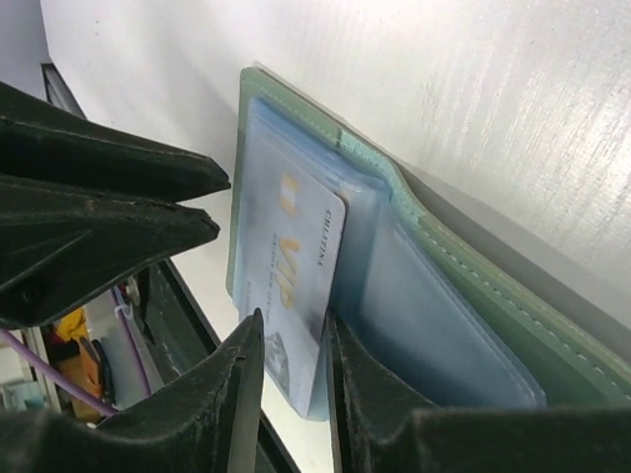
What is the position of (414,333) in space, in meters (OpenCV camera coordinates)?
(0.026, 0.026, 0.128)

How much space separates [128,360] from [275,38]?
0.527 m

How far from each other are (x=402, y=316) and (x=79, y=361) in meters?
2.612

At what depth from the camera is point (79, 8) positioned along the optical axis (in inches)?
15.23

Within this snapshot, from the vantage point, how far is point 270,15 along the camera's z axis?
0.527 feet

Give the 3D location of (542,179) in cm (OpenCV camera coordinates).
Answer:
(4.3, -1.1, 9.3)

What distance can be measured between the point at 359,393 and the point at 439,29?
0.077m

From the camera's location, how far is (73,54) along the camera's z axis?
0.448 meters

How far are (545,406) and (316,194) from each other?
79 mm

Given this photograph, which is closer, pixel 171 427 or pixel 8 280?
pixel 171 427

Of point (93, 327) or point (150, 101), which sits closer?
point (150, 101)

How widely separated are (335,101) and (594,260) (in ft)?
0.268

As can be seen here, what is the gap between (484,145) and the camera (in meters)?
0.103

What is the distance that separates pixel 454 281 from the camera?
11.5 cm

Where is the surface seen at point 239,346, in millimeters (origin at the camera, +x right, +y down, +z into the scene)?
(-18, 26, 115)

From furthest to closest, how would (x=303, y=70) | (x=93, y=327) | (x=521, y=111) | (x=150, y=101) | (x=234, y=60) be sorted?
(x=93, y=327), (x=150, y=101), (x=234, y=60), (x=303, y=70), (x=521, y=111)

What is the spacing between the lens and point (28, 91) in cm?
63.8

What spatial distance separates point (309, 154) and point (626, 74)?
0.083m

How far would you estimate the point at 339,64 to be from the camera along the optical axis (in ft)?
0.448

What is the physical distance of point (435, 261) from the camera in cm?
11.8

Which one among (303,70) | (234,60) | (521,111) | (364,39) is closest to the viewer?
(521,111)

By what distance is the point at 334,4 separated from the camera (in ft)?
0.437

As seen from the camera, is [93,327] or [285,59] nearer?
[285,59]
